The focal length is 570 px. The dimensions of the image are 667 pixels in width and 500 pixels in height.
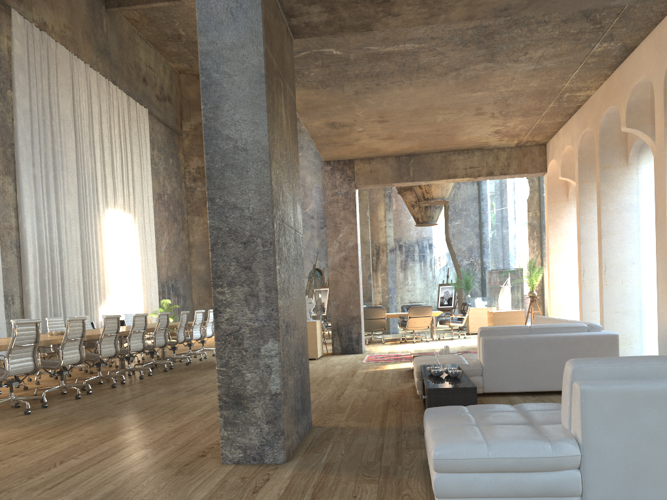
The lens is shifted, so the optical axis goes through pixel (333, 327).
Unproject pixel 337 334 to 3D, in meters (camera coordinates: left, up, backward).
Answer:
(-0.08, -0.15, -11.48)

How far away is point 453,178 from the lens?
11.1m

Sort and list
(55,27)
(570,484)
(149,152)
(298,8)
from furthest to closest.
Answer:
(149,152)
(55,27)
(298,8)
(570,484)

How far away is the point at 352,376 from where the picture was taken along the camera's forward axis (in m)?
8.04

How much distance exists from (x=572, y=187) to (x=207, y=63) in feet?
28.8

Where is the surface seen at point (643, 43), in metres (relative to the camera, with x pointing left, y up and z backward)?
(-3.51, 3.21, -6.48)

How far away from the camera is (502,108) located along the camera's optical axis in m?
8.62

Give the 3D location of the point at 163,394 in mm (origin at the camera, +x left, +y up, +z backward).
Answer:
(2148, -843, -7218)

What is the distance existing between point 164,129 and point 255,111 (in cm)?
2198

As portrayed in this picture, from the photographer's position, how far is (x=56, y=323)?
10013 mm

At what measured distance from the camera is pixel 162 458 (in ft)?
13.4

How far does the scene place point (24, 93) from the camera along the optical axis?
1446 centimetres

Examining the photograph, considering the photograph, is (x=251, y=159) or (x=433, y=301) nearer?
(x=251, y=159)

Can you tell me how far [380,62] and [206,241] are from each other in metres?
20.5

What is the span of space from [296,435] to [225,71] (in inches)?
99.8

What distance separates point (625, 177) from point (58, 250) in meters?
13.9

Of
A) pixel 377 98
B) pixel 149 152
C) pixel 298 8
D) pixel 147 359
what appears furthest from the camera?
pixel 149 152

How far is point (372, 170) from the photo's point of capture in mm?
11239

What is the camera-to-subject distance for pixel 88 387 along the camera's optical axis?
750cm

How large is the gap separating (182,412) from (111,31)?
1841 centimetres

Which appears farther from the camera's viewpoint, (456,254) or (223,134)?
(456,254)

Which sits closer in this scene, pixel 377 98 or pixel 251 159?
pixel 251 159

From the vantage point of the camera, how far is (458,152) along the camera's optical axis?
36.2ft
